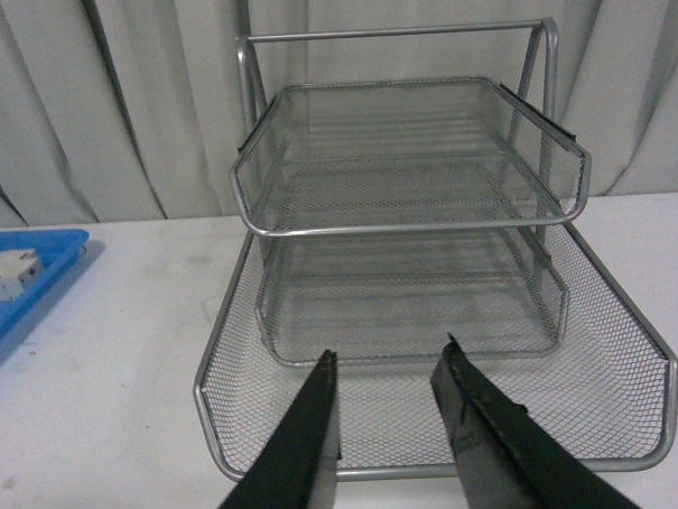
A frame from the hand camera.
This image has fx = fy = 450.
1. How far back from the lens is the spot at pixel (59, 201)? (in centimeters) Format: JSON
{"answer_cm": 64.7}
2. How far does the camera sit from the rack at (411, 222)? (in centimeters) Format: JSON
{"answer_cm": 32.0}
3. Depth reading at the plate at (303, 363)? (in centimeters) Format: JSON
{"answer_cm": null}
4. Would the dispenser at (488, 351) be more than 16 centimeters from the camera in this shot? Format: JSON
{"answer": null}
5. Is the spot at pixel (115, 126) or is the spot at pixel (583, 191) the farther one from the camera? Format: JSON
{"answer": "spot at pixel (115, 126)"}
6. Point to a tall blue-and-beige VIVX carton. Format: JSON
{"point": null}
